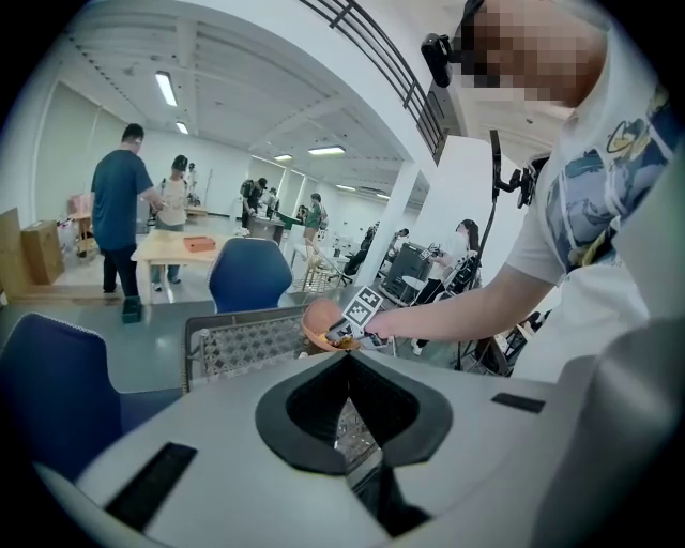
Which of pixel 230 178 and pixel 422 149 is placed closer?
pixel 422 149

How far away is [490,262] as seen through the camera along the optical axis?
214.3 centimetres

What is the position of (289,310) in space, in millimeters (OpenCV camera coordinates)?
(-232, 161, 651)

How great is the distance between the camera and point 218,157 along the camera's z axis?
3756 millimetres

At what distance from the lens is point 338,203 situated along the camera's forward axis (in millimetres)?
5926

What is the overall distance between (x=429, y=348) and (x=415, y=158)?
2.838 meters

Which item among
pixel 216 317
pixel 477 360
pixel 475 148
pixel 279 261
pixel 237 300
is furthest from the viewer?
pixel 475 148

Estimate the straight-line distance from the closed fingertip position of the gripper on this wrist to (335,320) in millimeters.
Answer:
552

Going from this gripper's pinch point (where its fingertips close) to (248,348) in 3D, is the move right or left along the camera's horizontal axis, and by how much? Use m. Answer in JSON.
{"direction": "left", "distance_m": 0.301}

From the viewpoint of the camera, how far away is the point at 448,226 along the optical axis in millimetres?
2629

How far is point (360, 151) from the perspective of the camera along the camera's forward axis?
3028 mm

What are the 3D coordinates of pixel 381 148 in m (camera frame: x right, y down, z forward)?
(0.695, -2.363, 2.599)

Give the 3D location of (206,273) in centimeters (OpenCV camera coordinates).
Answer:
(-210.8, 1.4, 202.7)

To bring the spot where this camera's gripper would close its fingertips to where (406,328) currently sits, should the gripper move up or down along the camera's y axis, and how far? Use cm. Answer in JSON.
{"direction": "down", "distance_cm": 8.1}

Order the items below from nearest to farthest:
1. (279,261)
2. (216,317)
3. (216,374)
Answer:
(216,374)
(216,317)
(279,261)

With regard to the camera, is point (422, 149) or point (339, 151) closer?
point (422, 149)

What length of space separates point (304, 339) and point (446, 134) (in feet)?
15.500

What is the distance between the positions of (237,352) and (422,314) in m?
0.517

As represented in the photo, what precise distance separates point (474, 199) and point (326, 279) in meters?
3.179

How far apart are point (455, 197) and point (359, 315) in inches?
130.19

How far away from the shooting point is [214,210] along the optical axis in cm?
440.7

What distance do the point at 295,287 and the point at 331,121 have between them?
2761 millimetres

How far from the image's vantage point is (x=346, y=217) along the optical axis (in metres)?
5.862

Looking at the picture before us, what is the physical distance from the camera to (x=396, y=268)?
2.792 metres

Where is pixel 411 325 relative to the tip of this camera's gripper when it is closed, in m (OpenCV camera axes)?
(0.151, 0.074, 0.251)

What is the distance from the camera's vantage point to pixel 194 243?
110.5 cm

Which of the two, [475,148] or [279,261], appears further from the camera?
[475,148]
